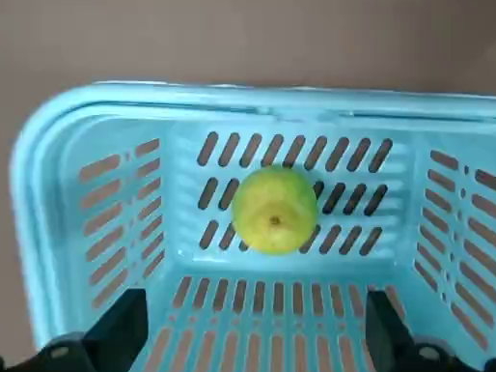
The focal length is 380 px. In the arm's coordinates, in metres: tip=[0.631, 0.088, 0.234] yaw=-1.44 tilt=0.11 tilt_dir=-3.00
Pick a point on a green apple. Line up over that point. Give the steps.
Green apple: pixel (274, 209)
Spot straight below the gripper: (272, 185)
Offset right in the picture ~ 0.002 m
Offset up in the picture ~ -0.020 m
Picture right, in the arm's axes = (cos(yaw), sin(yaw)) = (cos(-1.44), sin(-1.44)) = (0.130, -0.991)
Picture up, in the arm's axes = (-sin(yaw), cos(yaw)) = (0.991, 0.130)
Move = offset right * picture right + offset up * picture up = 0.002 * (0.130, -0.991) + (-0.020) * (0.991, 0.130) = (-0.020, -0.005) m
New position = tip + move = (0.631, 0.088) + (-0.020, -0.005) = (0.611, 0.083) m
Length of the move = sqrt((-0.020)**2 + (-0.005)**2) = 0.021 m
Lined up already (within 0.02 m)? 0.021 >= 0.02, so no
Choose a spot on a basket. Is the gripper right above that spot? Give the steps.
Basket: pixel (277, 100)
Spot straight below the gripper: (272, 185)
Offset right in the picture ~ 0.008 m
Offset up in the picture ~ 0.078 m
Picture right, in the arm's axes = (cos(yaw), sin(yaw)) = (cos(-1.44), sin(-1.44)) = (0.130, -0.991)
Picture up, in the arm's axes = (-sin(yaw), cos(yaw)) = (0.991, 0.130)
Move = offset right * picture right + offset up * picture up = 0.008 * (0.130, -0.991) + 0.078 * (0.991, 0.130) = (0.078, 0.002) m
New position = tip + move = (0.631, 0.088) + (0.078, 0.002) = (0.709, 0.090) m
Length of the move = sqrt(0.078**2 + 0.002**2) = 0.078 m
Lined up (within 0.02 m)? 0.078 >= 0.02, so no
